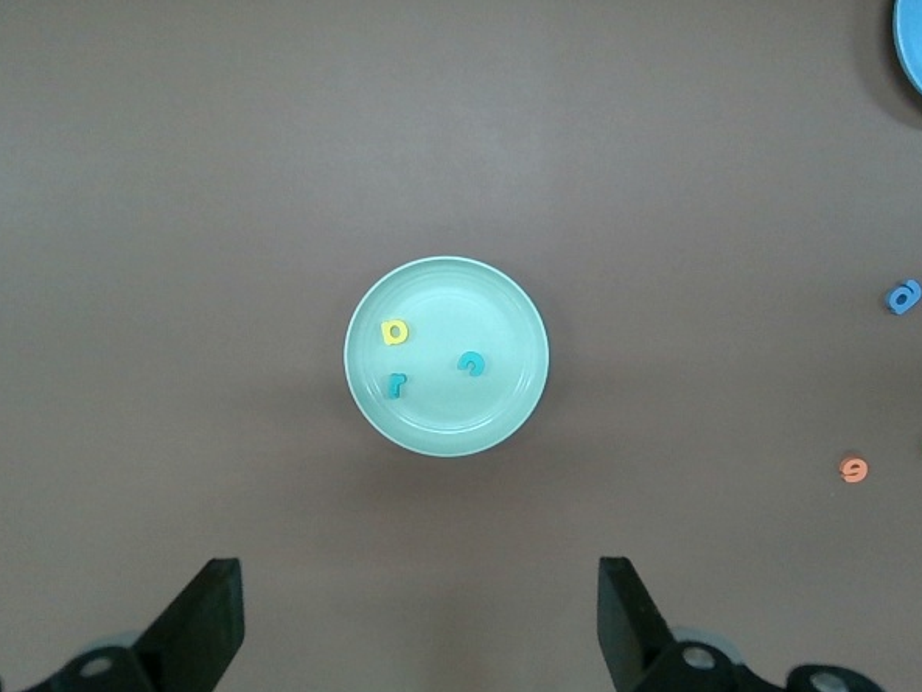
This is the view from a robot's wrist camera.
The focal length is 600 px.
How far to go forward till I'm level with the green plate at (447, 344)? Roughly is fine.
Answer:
44 cm along the approach axis.
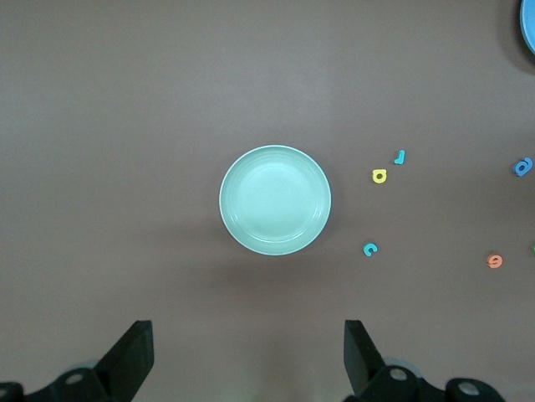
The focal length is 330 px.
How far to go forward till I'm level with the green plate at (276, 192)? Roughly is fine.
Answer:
43 cm along the approach axis.
